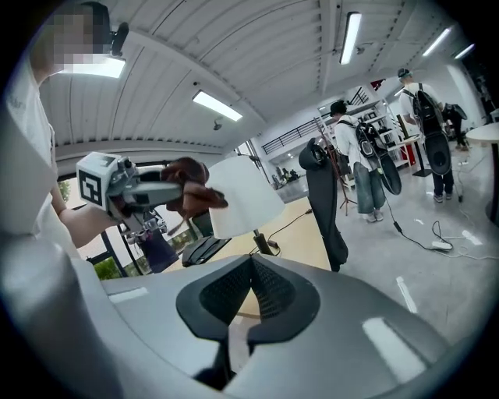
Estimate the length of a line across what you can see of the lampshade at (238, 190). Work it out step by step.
True span ≈ 17.0 cm
Edges: (228, 158), (252, 230)
Span in the image = √((252 - 228)² + (230 - 158)²) = 76 px
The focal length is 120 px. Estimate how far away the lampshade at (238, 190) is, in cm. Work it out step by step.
Depth = focal length · true span / span in the image = 120 · 17.0 / 76 = 26.8 cm
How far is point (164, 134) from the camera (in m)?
2.023
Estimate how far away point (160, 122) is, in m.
1.667
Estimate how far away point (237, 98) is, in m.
1.851
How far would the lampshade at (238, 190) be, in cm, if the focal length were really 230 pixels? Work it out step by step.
Depth = focal length · true span / span in the image = 230 · 17.0 / 76 = 51.4 cm
